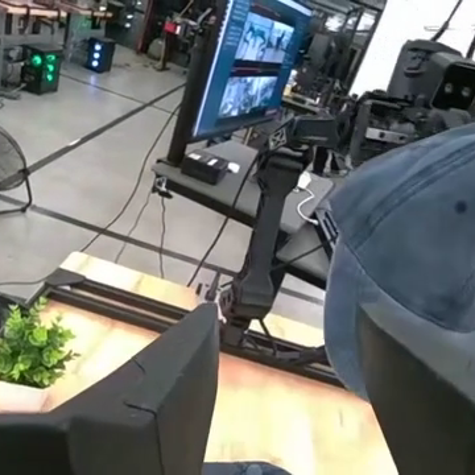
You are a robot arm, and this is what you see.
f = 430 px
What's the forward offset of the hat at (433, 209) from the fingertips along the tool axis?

21.0 centimetres

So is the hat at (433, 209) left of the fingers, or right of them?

Right

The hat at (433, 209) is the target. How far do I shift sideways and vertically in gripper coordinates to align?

Right: 13.1 centimetres, down: 3.0 centimetres

